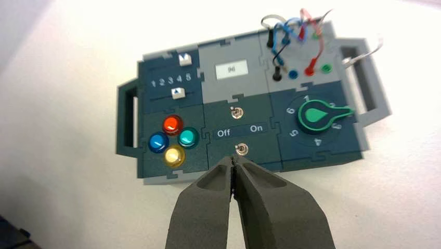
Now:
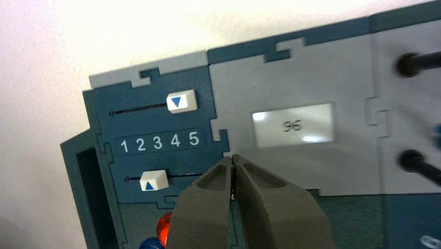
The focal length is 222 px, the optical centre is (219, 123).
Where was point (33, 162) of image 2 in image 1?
[73, 131]
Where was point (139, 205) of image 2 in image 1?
[154, 113]
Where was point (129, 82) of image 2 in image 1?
[161, 56]
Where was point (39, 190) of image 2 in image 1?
[70, 151]
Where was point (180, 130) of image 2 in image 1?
[182, 74]
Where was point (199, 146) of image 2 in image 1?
[190, 80]
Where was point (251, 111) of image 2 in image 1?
[214, 64]
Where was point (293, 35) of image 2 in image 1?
[231, 37]
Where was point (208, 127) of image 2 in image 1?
[195, 72]
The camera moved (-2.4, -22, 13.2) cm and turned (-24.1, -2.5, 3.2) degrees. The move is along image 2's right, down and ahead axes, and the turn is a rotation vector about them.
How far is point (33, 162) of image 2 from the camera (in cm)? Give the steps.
Same point in image 1: (73, 131)
Lens distortion: small
Corrected for the turn = (73, 131) rotated by (24.1, 2.5, -3.2) degrees = (75, 43)
Disparity in y = 43 − 162 = -119 px
Pixels from centre = 43 − 123 = -80 px
Depth = (focal length × move down − pixels from centre × move ahead) / disparity = (222 × (-22) − (-80) × 13.2) / (-119) = (-4884 − (-1056)) / (-119) = -3828 / (-119) = 32.2 cm
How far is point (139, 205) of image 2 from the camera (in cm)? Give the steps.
Same point in image 1: (154, 113)
Lens distortion: small
Corrected for the turn = (154, 113) rotated by (24.1, 2.5, -3.2) degrees = (155, 16)
Disparity in y = 16 − 205 = -189 px
Pixels from centre = 16 − 123 = -107 px
Depth = (focal length × move down − pixels from centre × move ahead) / disparity = (222 × (-22) − (-107) × 13.2) / (-189) = (-4884 − (-1412.4)) / (-189) = -3471.6 / (-189) = 18.4 cm
